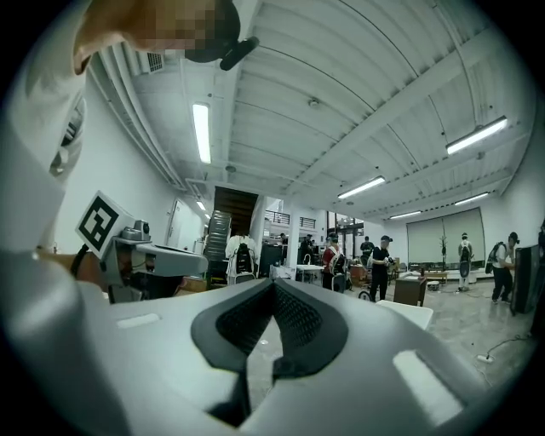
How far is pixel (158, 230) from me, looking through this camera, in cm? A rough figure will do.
280 cm

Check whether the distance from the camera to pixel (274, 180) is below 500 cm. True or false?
True

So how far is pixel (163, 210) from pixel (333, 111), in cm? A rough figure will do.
440 cm

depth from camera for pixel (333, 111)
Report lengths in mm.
1273 mm

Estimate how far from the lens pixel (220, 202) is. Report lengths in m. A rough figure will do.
3.62 m

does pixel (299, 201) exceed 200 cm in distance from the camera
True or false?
True

